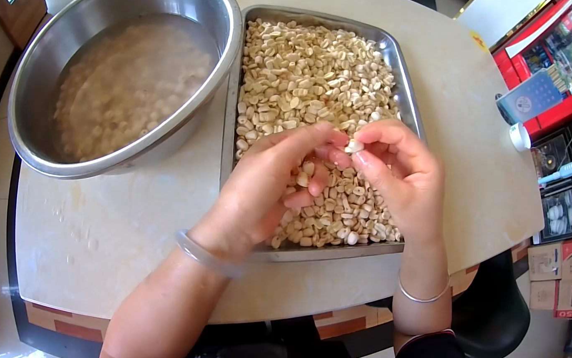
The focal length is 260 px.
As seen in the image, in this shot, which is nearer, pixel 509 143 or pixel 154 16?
pixel 154 16

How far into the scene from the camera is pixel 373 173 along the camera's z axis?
0.204 m

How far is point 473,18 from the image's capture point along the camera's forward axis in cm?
145.9

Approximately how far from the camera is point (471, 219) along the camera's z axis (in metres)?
0.368

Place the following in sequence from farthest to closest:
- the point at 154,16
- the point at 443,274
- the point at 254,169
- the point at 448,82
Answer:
the point at 448,82 → the point at 154,16 → the point at 443,274 → the point at 254,169

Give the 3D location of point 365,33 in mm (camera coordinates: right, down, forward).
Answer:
(149, -273, 408)

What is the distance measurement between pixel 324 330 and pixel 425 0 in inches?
51.15

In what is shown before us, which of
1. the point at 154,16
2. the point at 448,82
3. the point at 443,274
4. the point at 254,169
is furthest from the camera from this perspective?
the point at 448,82

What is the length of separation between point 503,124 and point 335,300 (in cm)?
61.3

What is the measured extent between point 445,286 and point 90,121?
0.482 metres

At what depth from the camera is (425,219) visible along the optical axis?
20.5 centimetres

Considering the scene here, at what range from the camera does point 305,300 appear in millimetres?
287

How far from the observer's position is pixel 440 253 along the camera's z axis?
0.738 feet

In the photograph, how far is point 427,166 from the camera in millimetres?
193

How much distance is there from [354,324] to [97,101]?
116.1cm

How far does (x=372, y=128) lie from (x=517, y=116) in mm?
628

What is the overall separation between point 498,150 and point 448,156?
8.48 inches

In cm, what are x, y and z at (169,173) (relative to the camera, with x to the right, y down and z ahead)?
(-14.4, -0.7, 29.5)

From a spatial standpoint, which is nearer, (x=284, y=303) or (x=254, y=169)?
(x=254, y=169)

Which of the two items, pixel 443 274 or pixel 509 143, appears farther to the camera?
pixel 509 143

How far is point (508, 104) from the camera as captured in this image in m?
0.462

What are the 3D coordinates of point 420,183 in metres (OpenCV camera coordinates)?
(0.114, 0.004, 0.196)

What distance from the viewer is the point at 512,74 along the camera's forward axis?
1.392 m
